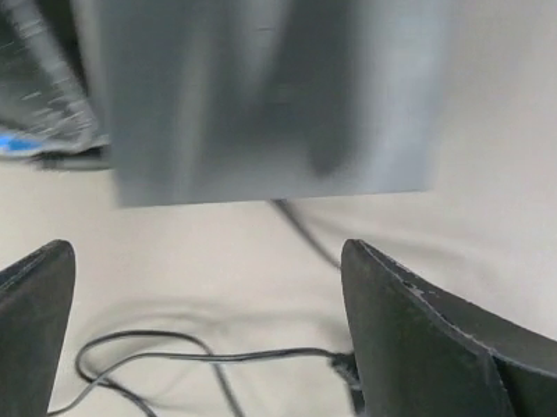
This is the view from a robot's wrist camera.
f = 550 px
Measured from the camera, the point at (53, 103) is 15 centimeters away.
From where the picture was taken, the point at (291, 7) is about 14 centimeters away.
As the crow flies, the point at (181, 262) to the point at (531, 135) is 14 centimeters.
